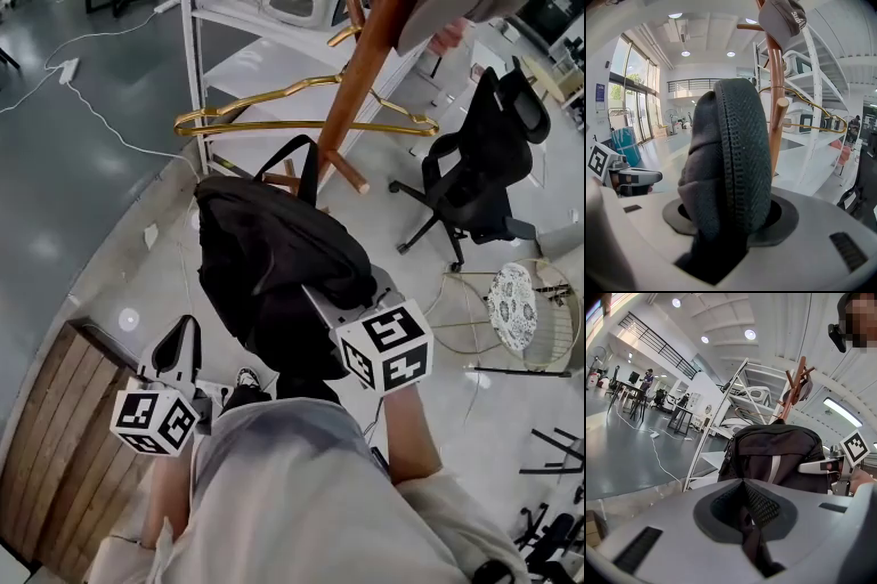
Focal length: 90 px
**Question:** What distance separates the backpack @ column 776, row 455 from the camera? (Unit: metres) Return JSON.
**Answer:** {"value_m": 0.22}

**Question:** How far does the coat rack @ column 796, row 387 lie from the point of view of this shot? (Unit: metres) Return JSON.
**Answer:** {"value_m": 0.32}

**Question:** I'd like the distance from the camera to the spot at column 797, row 407. (Unit: metres) Return JSON.
**Answer:** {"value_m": 2.47}

**Question:** what depth is the spot at column 696, row 363 at
(Unit: metres) Return JSON.
**Answer:** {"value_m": 4.94}

**Question:** Next, the distance between the coat rack @ column 796, row 387 and the backpack @ column 776, row 455. (Unit: metres) Return JSON.
**Answer:** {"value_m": 0.37}

**Question:** From where this photo was taken, how far away is the spot at column 687, row 378? (Unit: metres) Return JSON.
**Answer:** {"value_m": 5.05}

**Question:** The spot at column 693, row 484 and the spot at column 798, row 483: which one is nearer to the camera? Return JSON.
**Answer:** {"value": "spot at column 798, row 483"}

